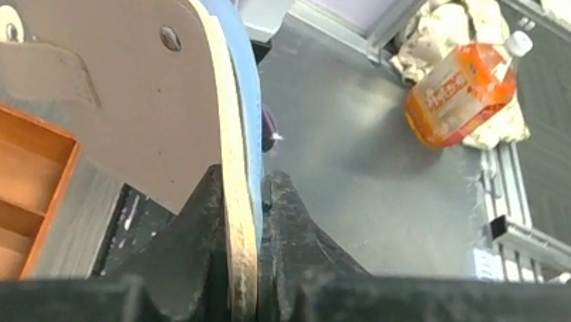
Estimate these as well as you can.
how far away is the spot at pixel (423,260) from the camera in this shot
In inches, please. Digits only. 31.1
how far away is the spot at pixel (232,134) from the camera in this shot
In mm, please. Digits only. 118
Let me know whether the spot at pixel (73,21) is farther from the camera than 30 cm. nope
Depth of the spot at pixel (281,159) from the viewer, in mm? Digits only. 753
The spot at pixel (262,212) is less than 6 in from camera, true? yep
